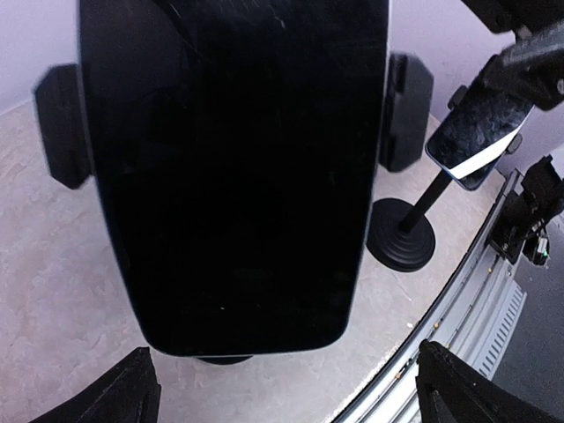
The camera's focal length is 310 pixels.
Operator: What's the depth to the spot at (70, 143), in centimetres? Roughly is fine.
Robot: around 6 cm
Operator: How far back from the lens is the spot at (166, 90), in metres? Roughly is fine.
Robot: around 0.06 m
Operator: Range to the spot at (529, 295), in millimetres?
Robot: around 384 mm
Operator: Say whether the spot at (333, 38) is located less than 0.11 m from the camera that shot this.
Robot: yes
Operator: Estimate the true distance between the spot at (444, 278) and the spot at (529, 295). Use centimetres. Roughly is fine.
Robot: around 19 cm
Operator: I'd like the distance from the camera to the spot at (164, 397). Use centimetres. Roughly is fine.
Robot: around 24 cm
